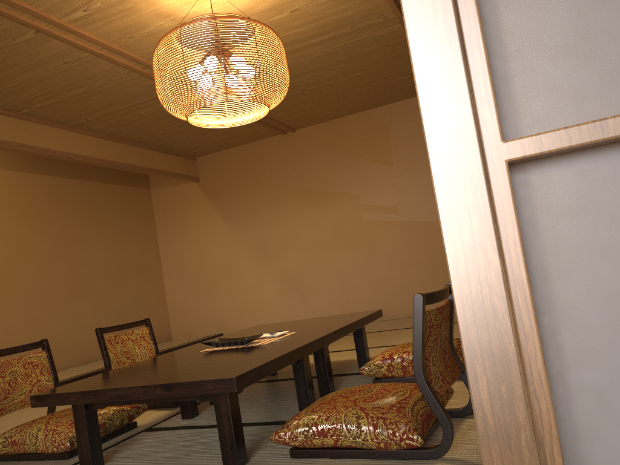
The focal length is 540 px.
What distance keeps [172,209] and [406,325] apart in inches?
148

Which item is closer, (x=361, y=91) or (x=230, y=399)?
(x=230, y=399)

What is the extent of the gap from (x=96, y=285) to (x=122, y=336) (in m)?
2.92

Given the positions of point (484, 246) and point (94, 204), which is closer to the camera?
point (484, 246)

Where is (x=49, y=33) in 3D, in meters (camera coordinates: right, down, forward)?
(-1.69, -1.36, 3.48)

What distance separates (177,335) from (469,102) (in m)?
7.59

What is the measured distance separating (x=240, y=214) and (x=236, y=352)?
183 inches

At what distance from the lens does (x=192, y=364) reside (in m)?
2.40

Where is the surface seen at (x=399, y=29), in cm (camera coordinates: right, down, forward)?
(72, -172, 433)

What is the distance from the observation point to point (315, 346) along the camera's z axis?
2548 millimetres

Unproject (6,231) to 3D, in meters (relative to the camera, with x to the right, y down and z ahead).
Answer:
(-3.06, -0.12, 5.41)

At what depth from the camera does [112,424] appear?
272cm

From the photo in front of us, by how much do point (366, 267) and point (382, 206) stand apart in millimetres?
752

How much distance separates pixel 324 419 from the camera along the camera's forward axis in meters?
1.94

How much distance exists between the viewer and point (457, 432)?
199 cm

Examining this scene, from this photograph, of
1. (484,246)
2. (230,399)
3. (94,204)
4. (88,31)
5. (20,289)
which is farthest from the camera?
(94,204)

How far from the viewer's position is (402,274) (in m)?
6.26

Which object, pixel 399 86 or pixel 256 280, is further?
pixel 256 280

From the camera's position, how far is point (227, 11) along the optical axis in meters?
3.60

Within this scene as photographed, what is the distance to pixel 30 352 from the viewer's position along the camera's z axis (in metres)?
5.43

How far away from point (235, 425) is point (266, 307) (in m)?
4.95

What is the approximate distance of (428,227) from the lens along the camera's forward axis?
615 cm

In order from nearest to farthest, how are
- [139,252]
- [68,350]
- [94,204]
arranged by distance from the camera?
[68,350], [94,204], [139,252]
